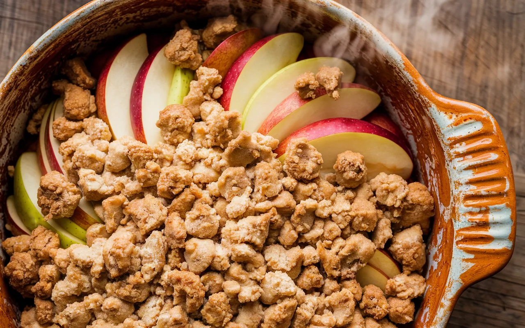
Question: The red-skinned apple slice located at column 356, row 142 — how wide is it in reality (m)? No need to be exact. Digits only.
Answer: 0.03

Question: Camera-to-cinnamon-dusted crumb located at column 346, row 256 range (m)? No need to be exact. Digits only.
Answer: 0.31

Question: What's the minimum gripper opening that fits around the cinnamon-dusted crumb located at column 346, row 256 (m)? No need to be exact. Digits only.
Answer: 0.02

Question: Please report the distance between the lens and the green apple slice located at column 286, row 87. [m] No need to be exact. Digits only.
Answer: 0.33

